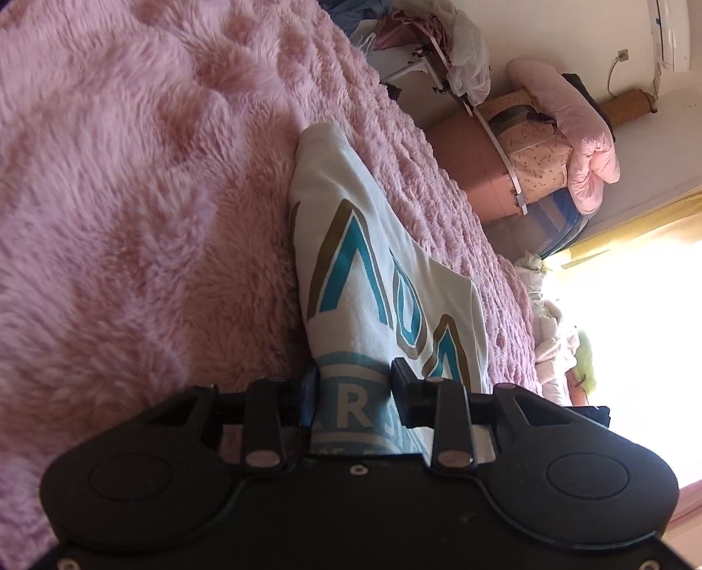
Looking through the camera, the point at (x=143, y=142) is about 11 centimeters away.
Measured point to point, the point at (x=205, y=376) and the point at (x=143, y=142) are 10 centimeters apart.
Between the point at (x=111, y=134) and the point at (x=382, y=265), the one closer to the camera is the point at (x=111, y=134).
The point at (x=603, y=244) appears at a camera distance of 140 centimeters.
